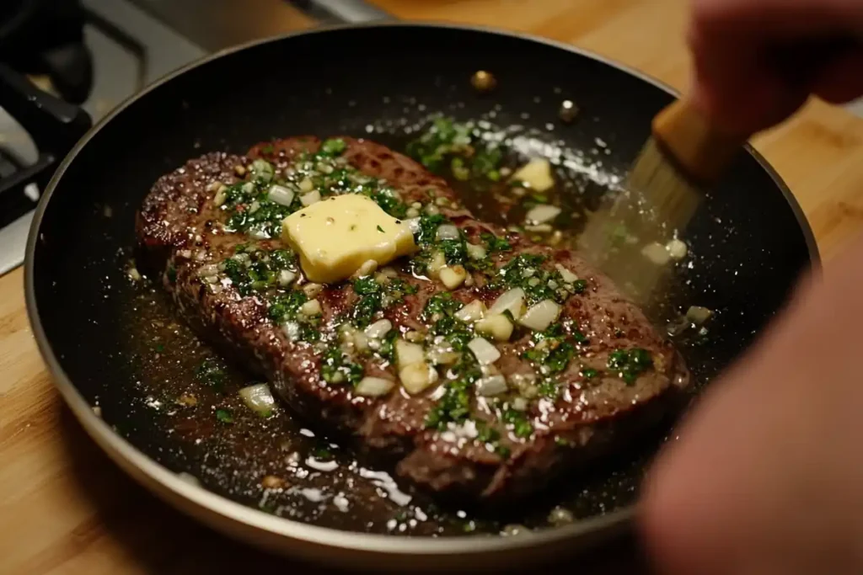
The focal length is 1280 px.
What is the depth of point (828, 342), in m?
0.320
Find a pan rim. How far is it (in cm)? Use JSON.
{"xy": [296, 528], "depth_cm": 38.9}
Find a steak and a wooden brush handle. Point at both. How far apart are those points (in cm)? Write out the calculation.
Steak: at (408, 300), depth ≈ 46.9 cm
Wooden brush handle: at (694, 141), depth ≈ 45.5 cm
Offset across the image ≈ 11.7 cm
Depth offset = 46.9 - 45.5 = 1.4 cm
Straight-line distance = sqrt(offset across the image^2 + depth offset^2) = sqrt(11.7^2 + 1.4^2) = 11.8 cm
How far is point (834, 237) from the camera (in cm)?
55.1
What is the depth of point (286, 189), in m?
0.511
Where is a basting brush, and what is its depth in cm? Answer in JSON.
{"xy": [656, 199], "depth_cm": 48.9}
